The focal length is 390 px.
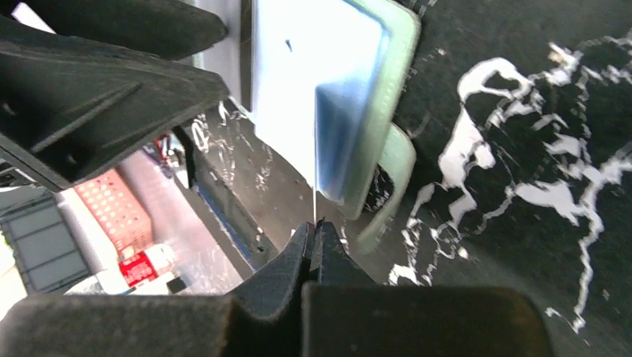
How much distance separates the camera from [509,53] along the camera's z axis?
0.342 feet

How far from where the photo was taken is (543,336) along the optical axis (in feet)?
0.099

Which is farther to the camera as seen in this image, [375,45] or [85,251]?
[85,251]

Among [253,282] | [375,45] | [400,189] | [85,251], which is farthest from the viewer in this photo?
[85,251]

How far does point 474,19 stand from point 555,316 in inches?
3.94

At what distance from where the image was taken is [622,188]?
9.4 centimetres

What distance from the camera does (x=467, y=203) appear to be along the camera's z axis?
0.449 feet

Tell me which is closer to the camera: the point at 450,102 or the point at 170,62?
the point at 450,102

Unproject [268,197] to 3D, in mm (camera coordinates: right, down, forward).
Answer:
(-33, 14, 274)

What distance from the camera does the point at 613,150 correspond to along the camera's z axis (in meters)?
0.093

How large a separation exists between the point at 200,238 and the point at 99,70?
0.366 meters

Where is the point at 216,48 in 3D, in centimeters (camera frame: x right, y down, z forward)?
(-5.8, -7.6, 23.0)

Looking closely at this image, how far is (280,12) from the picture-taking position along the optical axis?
16.5 cm

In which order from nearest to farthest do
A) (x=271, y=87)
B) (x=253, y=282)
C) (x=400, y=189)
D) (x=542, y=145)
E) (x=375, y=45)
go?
(x=253, y=282) → (x=542, y=145) → (x=375, y=45) → (x=400, y=189) → (x=271, y=87)

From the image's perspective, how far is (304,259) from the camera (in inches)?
3.96

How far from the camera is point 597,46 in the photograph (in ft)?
0.287

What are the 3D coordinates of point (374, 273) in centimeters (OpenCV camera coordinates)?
(3.1, 5.0, 20.3)

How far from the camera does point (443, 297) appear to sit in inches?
1.28

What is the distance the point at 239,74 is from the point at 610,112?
178 millimetres

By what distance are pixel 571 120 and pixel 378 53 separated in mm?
65

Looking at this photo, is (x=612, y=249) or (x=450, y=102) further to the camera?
(x=450, y=102)

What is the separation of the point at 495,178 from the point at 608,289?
4.5 cm

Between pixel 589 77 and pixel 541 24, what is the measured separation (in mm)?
18
